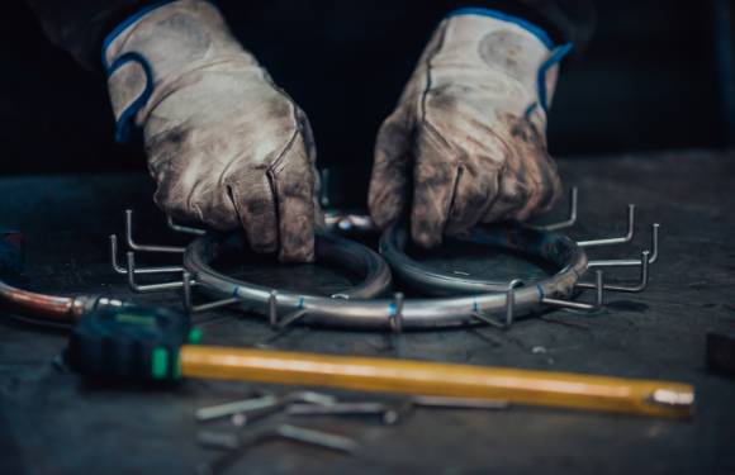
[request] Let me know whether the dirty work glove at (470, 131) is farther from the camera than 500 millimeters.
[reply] yes
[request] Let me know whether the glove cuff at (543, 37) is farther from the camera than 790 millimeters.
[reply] yes
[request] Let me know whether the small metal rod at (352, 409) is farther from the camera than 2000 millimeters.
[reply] no
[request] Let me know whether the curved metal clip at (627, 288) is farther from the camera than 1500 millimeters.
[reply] no
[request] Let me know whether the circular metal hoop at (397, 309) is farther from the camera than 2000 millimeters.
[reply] no
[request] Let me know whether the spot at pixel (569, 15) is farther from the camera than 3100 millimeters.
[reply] no
